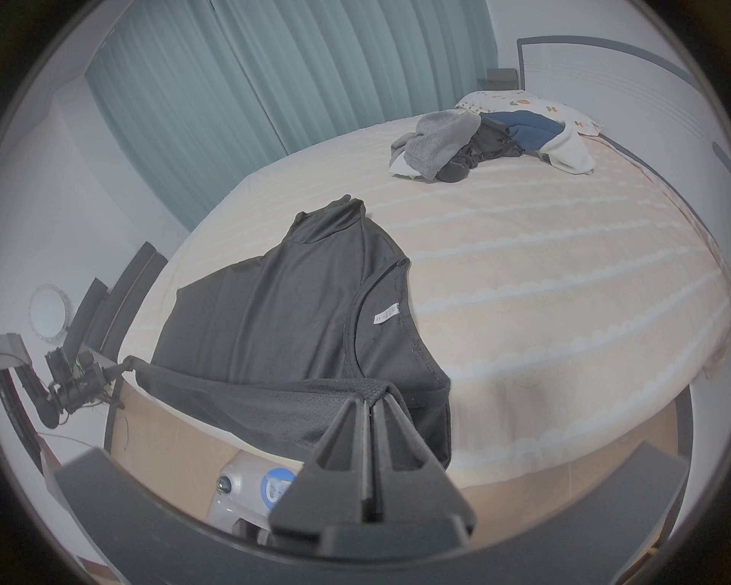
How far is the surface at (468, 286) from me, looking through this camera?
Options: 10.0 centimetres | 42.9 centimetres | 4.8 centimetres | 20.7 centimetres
20.7 centimetres
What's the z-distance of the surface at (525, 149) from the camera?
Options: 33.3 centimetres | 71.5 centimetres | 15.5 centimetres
33.3 centimetres
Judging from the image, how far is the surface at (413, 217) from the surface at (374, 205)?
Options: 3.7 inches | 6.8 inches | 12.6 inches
3.7 inches
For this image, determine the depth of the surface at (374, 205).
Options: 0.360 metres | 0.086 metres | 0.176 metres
0.360 metres
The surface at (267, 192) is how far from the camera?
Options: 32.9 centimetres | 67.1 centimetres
67.1 centimetres
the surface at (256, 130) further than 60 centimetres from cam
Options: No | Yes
Yes
